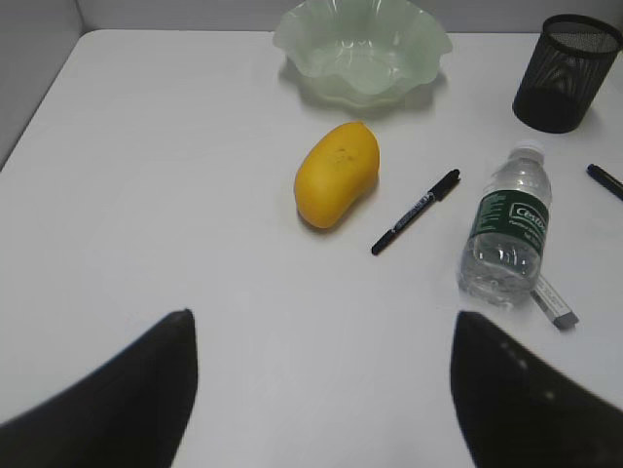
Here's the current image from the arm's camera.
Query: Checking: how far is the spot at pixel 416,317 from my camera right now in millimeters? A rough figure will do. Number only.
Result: 395
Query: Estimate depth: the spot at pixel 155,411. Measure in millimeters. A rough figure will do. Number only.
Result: 94
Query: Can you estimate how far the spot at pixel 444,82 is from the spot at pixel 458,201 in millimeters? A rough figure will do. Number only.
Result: 211
